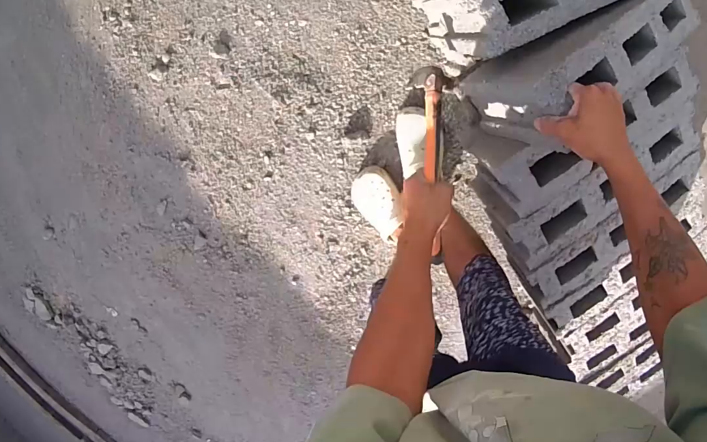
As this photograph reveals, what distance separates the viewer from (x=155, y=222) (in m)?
1.043

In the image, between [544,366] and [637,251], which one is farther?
[544,366]

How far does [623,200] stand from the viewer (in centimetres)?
32.8

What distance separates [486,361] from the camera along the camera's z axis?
54.3cm

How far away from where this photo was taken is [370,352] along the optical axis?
40.1 cm

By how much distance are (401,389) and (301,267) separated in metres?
0.767

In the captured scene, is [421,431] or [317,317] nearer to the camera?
[421,431]

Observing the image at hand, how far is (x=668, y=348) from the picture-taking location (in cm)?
25.0

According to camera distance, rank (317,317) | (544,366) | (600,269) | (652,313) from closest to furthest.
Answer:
(652,313)
(544,366)
(600,269)
(317,317)

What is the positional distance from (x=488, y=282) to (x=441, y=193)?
7.74 inches

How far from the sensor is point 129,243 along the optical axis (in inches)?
42.22

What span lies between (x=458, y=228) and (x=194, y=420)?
4.517 ft

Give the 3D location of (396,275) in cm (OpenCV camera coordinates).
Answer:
(5.1, 6.6, 48.2)

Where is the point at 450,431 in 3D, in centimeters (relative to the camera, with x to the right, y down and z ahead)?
(8.2, 18.8, 31.5)

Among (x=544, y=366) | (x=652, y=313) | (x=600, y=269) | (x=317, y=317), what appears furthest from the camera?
(x=317, y=317)

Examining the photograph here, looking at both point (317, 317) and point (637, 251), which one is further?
point (317, 317)

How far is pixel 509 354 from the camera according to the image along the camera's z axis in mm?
527

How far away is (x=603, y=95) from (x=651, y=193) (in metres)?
0.125

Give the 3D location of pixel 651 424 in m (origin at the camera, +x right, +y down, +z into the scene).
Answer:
(0.194, 0.136, 0.185)

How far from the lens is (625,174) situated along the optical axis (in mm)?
319

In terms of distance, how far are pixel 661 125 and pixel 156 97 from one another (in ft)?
3.541

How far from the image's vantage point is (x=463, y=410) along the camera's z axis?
0.986ft

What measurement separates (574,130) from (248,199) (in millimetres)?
832
